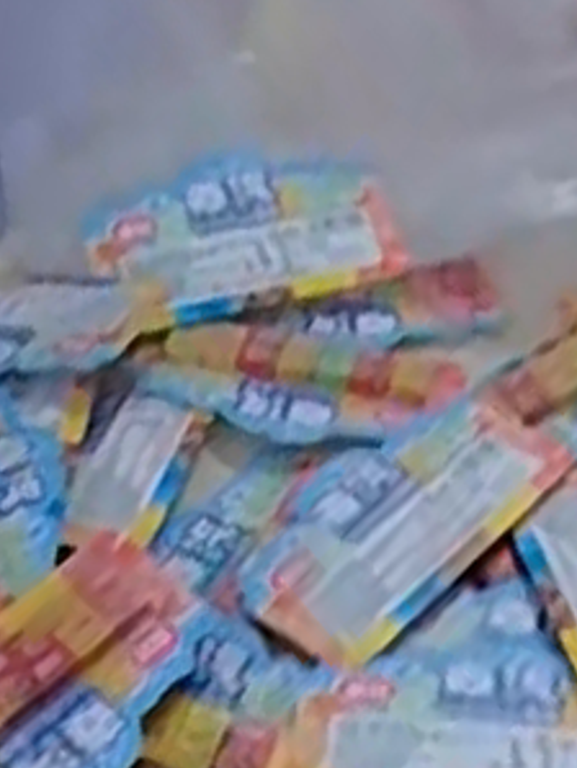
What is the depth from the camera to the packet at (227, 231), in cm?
74.0
